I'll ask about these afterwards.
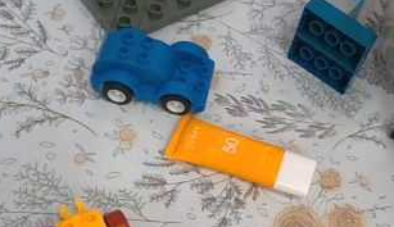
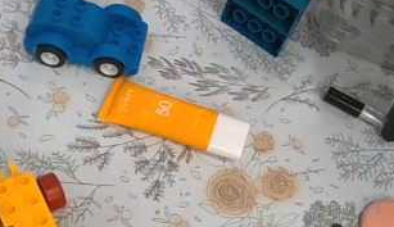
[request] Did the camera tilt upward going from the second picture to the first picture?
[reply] yes
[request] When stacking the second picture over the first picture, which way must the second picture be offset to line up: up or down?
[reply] down
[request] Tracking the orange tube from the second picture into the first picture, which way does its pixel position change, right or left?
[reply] right
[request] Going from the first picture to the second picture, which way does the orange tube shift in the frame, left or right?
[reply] left
